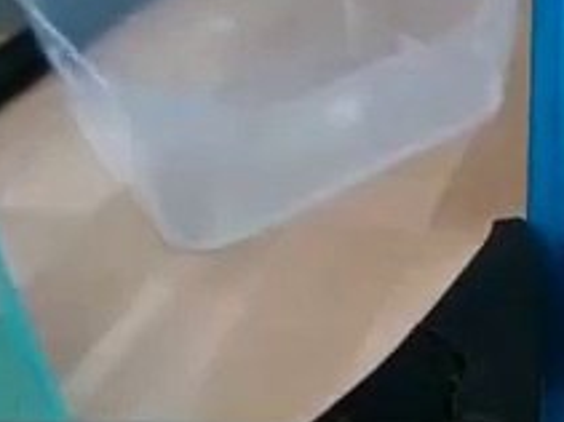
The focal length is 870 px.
Q: camera to the spot at pixel <116, 124> distance pls
Report lengths in meters. Digits only.
A: 0.344
Q: How much distance separates the camera from the spot at pixel <132, 215>, in meters? Digits only.
A: 0.396
Q: What distance is the spot at pixel <383, 316> from the camera at, in meters? Digits only.
A: 0.324
Q: Depth to the spot at pixel <271, 276>, please. Report lengths in meters. Digits only.
A: 0.351
Q: Give me the range from the camera to the spot at pixel <62, 393>. Report lengths in meters. Digits only.
A: 0.323
Q: Where along the depth axis is the spot at pixel <193, 105>, counting from the camera, in meters? Digits only.
A: 0.321
Q: Report the depth value at the spot at pixel <185, 105>. Report lengths in meters. Digits only.
A: 0.320
